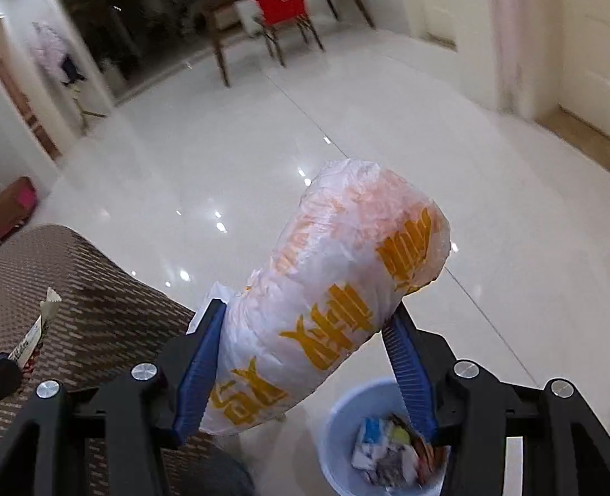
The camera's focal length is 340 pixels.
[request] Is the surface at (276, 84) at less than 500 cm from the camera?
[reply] Yes.
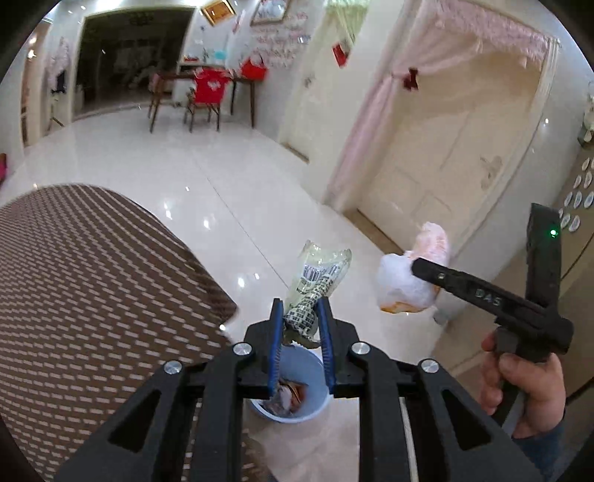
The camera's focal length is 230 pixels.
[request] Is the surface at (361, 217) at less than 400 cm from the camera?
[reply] Yes.
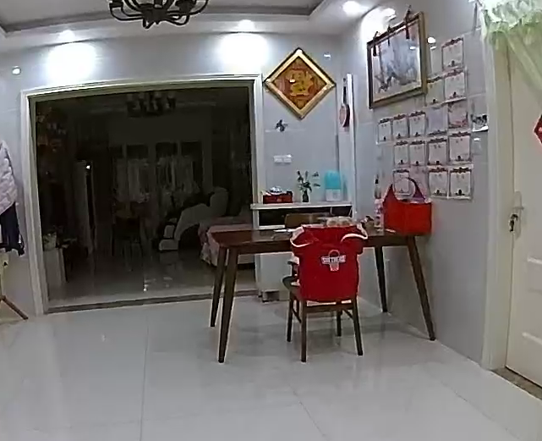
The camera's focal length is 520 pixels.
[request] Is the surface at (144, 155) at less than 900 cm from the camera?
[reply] Yes.
